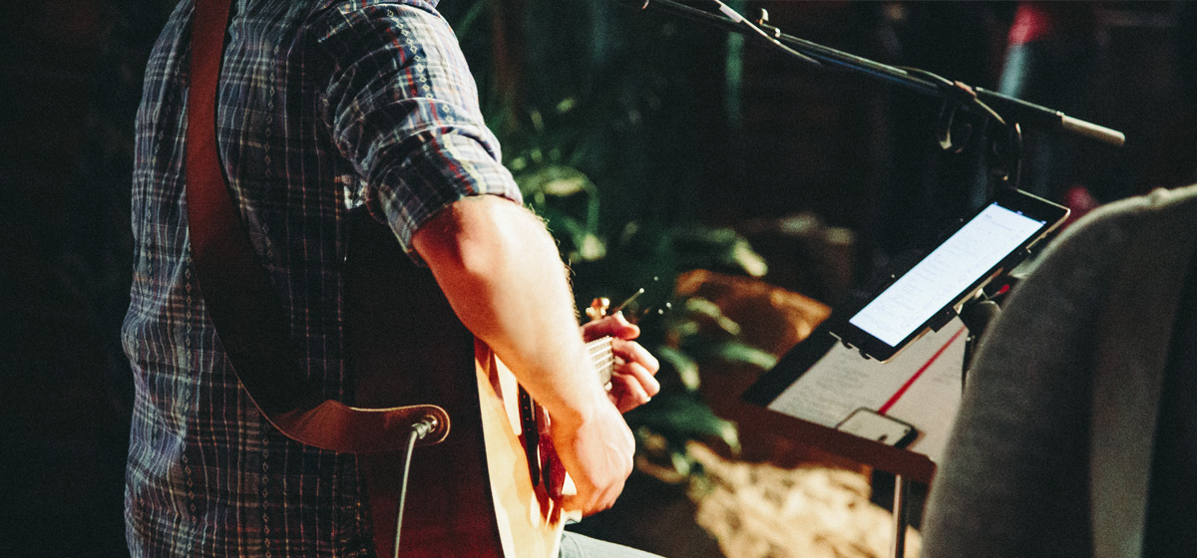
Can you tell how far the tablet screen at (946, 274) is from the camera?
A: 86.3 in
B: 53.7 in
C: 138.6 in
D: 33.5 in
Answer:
D
